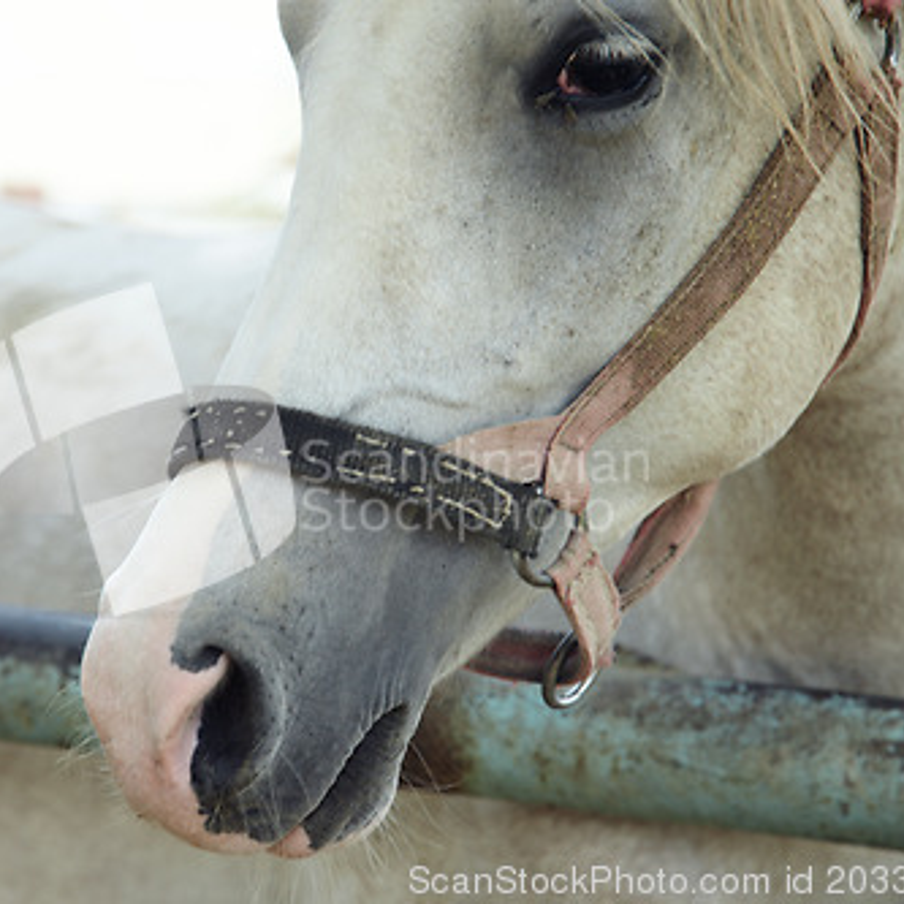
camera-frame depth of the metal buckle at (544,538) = 40.6 inches
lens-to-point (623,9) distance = 39.7 inches
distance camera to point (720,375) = 42.1 inches
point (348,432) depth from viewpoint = 38.4 inches
